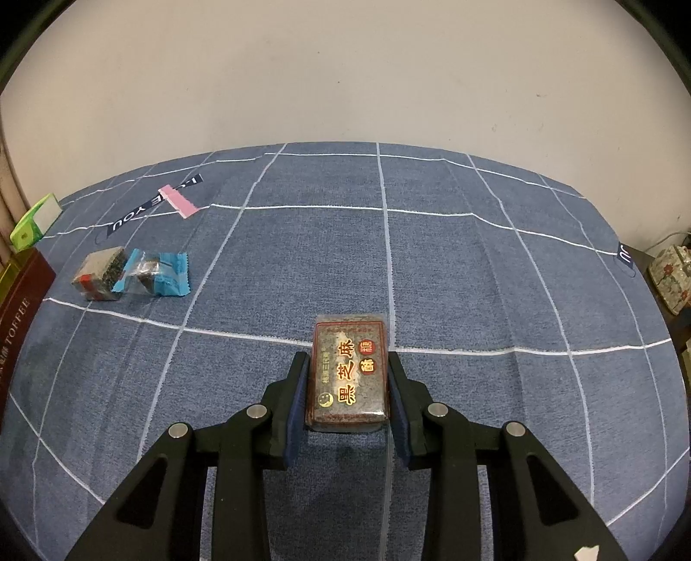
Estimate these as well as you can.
Query: Between the dark sesame cake brick seen at <349, 371> and the spot at <239, 223>, what's the distance?
Result: 6.4 in.
Query: From the spot at <387, 137>, how far is the spot at <525, 416>?
Result: 13.7 in.
Query: The dark sesame cake brick seen at <349, 371> is how far from the camera?
Result: 4.1 in.
Query: What's the z-distance of the spot at <556, 217> from the camera?
Result: 8.9 in.
Query: Straight-line distance, the spot at <521, 166> to the spot at <354, 185>?
Result: 11.0 in.
Query: need distance the spot at <204, 133> to the spot at <556, 217>
Result: 19.5 in.
